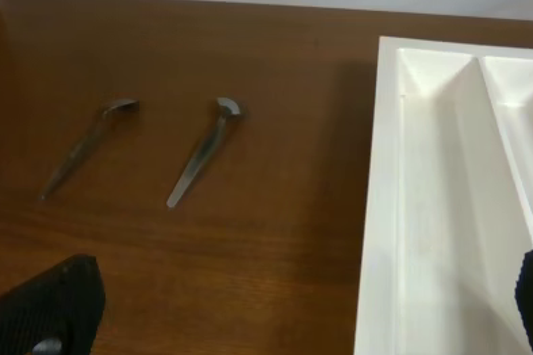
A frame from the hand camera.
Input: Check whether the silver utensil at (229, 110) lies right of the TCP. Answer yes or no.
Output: No.
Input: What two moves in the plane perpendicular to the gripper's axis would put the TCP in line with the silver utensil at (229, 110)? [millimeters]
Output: It's 80 mm to the left and 101 mm down in the gripper's frame.
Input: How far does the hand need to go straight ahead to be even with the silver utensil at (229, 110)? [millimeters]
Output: 303 mm more.
